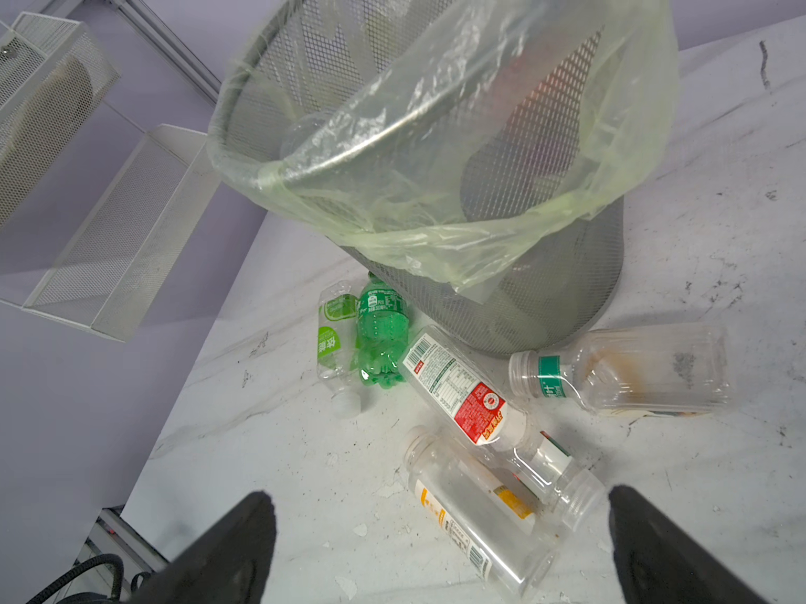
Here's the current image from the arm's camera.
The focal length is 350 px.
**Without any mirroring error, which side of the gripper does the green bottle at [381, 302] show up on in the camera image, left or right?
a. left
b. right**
a.

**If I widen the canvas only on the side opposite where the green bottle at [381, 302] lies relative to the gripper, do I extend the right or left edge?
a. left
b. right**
b.

